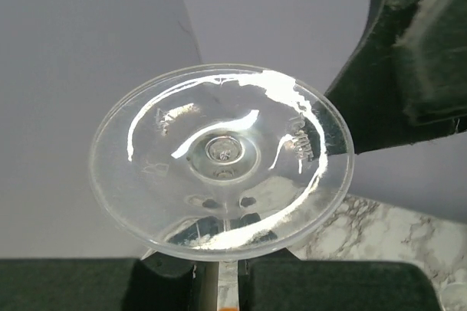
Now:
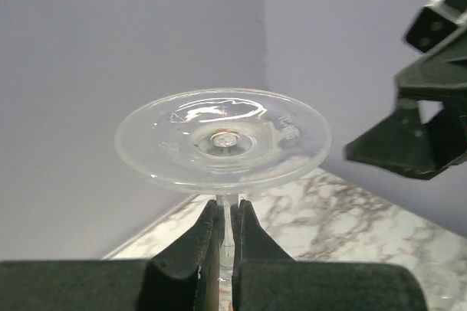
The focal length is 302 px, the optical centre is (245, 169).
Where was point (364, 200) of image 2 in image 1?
[348, 205]
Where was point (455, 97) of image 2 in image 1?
moved
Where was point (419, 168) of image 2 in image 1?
moved
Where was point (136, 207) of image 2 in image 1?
hidden
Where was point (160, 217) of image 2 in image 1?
hidden
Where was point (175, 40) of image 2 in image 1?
[83, 71]
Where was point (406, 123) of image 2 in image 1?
moved
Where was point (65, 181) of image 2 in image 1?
out of view
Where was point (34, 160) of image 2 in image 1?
out of view
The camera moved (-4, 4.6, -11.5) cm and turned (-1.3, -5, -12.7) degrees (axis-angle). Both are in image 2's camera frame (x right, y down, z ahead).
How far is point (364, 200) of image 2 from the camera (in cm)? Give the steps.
In image 1: (348, 205)
Lens distortion: small
Without the rotation = (348, 205) rotated by (1.3, 5, 12.7) degrees = (368, 225)
Disparity in y = 225 - 200 = 25 px
Pixels from centre = 225 - 169 = 56 px
Depth = (focal length · move down - pixels from centre · move ahead) / disparity = (302 · 4.6 - 56 · (-11.5)) / 25 = (1389.2 - (-644)) / 25 = 2033.2 / 25 = 81.3 cm
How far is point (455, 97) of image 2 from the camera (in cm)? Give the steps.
In image 1: it moved, so can't triangulate
Estimated depth ≈ 16.8 cm
